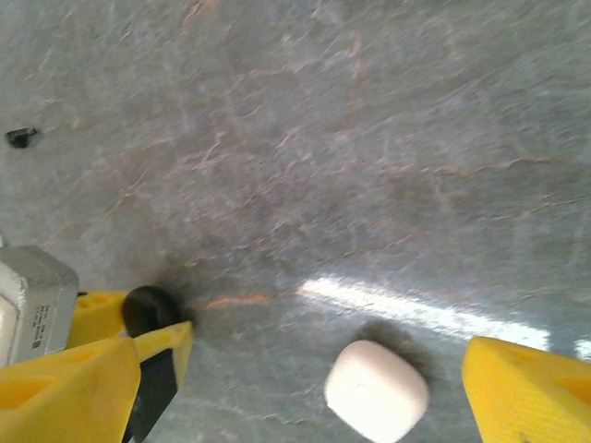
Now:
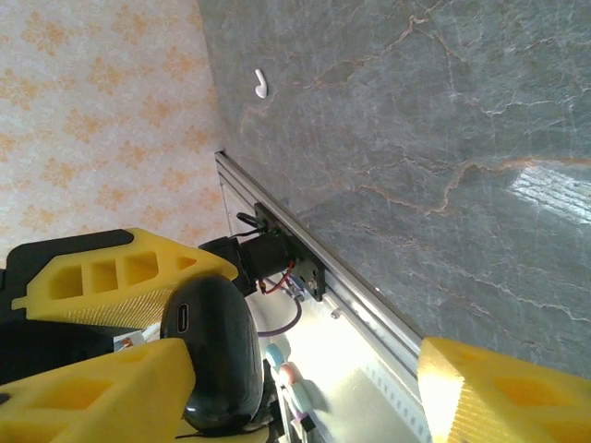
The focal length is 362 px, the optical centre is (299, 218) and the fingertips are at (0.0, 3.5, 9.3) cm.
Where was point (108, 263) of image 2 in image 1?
out of view
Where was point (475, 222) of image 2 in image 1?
[203, 356]
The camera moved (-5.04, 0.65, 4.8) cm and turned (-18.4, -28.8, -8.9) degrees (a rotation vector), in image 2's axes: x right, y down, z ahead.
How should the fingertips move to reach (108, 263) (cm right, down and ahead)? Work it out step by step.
In image 1: out of view, so can't triangulate
Depth by eye ≈ 12.0 cm
Right of the camera = (x - centre x) × depth / focal length = (108 - 299) × 12.0 / 362 = -6.3 cm
Down from the camera = (y - centre y) × depth / focal length = (263 - 218) × 12.0 / 362 = 1.5 cm
Offset = (right, down, depth) - fingertips = (-6.3, 1.5, 12.0) - (0.0, 3.5, 9.3) = (-6.3, -2.0, 2.7) cm
Between the fingers? no
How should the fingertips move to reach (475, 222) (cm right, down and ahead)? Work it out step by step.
In image 1: (203, 356)
Lens distortion: small
With the camera's turn undone = (203, 356) rotated by (18.4, 28.8, 8.9) degrees = (380, 230)
Disparity in x = 380 - 475 = -95 px
Pixels from centre = 380 - 299 = 81 px
Depth = (focal length × move right - pixels from centre × move ahead) / disparity = (362 × (-5.04) - 81 × 4.8) / (-95) = (-1824.48 - 388.8) / (-95) = -2213.28 / (-95) = 23.3 cm
Right of the camera = (x - centre x) × depth / focal length = (475 - 299) × 23.3 / 362 = 11.3 cm
Down from the camera = (y - centre y) × depth / focal length = (222 - 218) × 23.3 / 362 = 0.3 cm
Offset = (right, down, depth) - fingertips = (11.3, 0.3, 23.3) - (0.0, 3.5, 9.3) = (11.3, -3.2, 14.0) cm
Between the fingers? no
